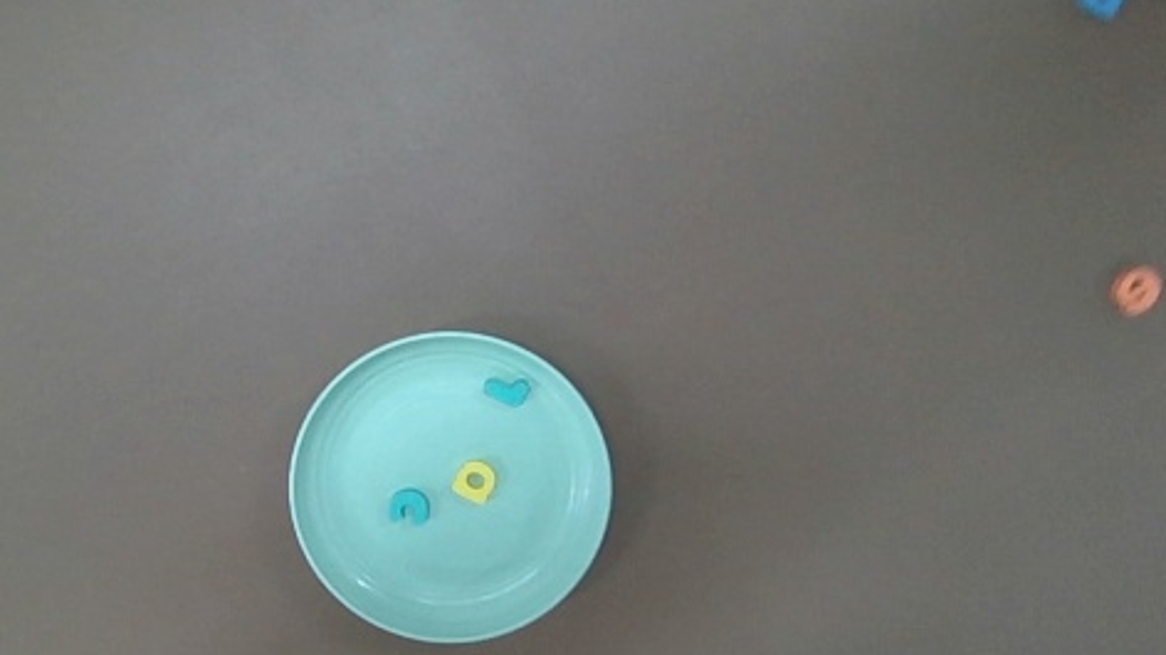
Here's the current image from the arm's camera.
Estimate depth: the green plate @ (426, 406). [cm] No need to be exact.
60
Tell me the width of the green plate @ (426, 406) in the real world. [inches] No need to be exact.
8
